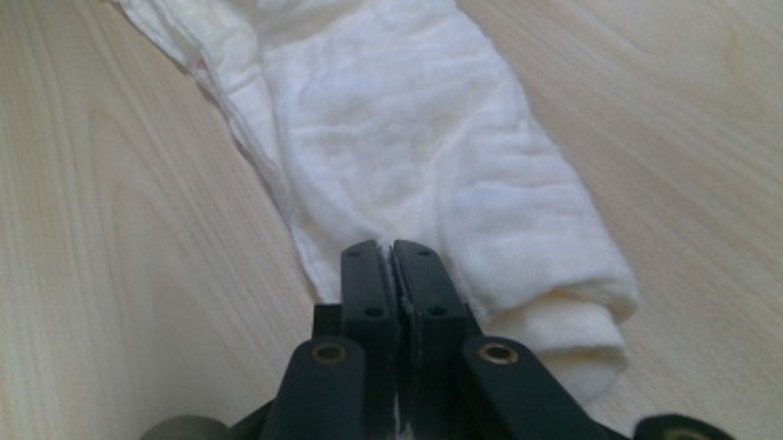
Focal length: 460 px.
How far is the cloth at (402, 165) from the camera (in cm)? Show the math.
Actual size ≈ 6.9 cm
Edges: (293, 240), (520, 84)
Size in pixels = √((520 - 293)² + (240 - 84)²) = 275 px
Distance = focal length · actual size / size in pixels = 460 · 6.9 / 275 = 11.5 cm
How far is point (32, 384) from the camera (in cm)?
12.4
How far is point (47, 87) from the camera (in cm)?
18.0
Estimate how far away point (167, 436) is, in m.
0.06
